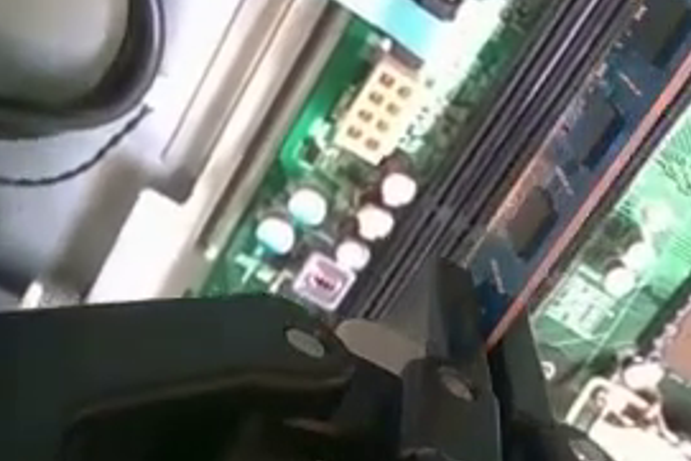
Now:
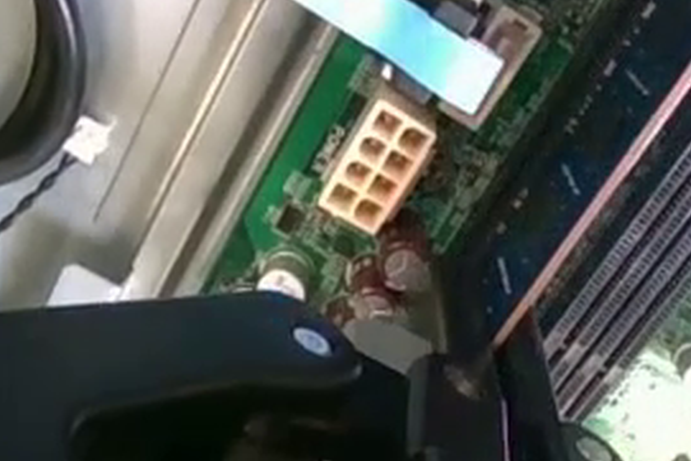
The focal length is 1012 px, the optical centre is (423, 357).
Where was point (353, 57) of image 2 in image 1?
[362, 33]
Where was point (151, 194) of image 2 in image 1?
[209, 137]
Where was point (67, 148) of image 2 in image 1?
[146, 101]
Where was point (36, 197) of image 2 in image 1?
[122, 137]
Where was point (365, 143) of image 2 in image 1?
[370, 96]
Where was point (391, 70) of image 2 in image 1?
[390, 42]
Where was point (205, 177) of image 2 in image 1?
[250, 123]
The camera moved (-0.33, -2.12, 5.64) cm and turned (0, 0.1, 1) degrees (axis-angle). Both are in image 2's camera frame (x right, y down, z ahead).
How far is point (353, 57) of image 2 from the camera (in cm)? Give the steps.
Match in image 1: (362, 33)
Lens distortion: small
Corrected for the turn = (362, 33) rotated by (0, -0.1, -1) degrees = (355, 34)
Shift in y = 34 - 57 = -23 px
Pixels from centre = 34 - 357 = -323 px
Depth = (focal length · move down - pixels from centre · move ahead) / shift = (1012 · (-2.12) - (-323) · 5.64) / (-23) = (-2145.44 - (-1821.72)) / (-23) = -323.72 / (-23) = 14.1 cm
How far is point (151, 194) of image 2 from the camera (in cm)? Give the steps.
Match in image 1: (209, 137)
Lens distortion: small
Corrected for the turn = (209, 137) rotated by (0, -0.1, -1) degrees = (203, 141)
Shift in y = 141 - 194 = -53 px
Pixels from centre = 141 - 357 = -216 px
Depth = (focal length · move down - pixels from centre · move ahead) / shift = (1012 · (-2.12) - (-216) · 5.64) / (-53) = (-2145.44 - (-1218.24)) / (-53) = -927.2 / (-53) = 17.5 cm
